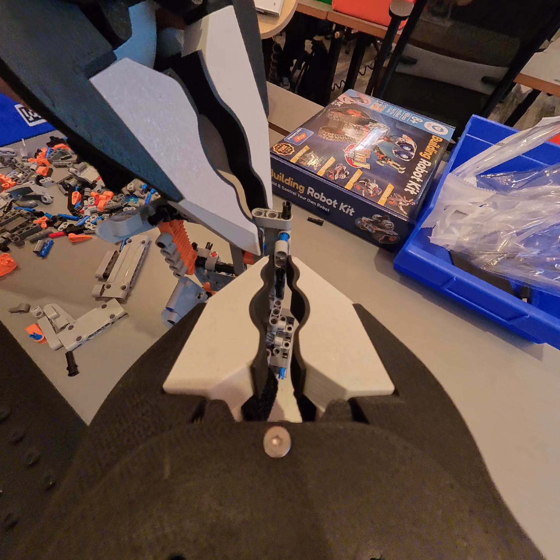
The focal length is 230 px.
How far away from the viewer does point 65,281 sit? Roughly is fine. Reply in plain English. Estimated at 10 inches.
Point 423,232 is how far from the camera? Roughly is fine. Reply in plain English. Depth: 14 inches.
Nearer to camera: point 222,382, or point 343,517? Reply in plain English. Point 343,517, I think.
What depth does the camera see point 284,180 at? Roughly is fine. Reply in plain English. I'd estimate 14 inches.
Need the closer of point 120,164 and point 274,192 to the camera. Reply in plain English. The closer one is point 120,164.
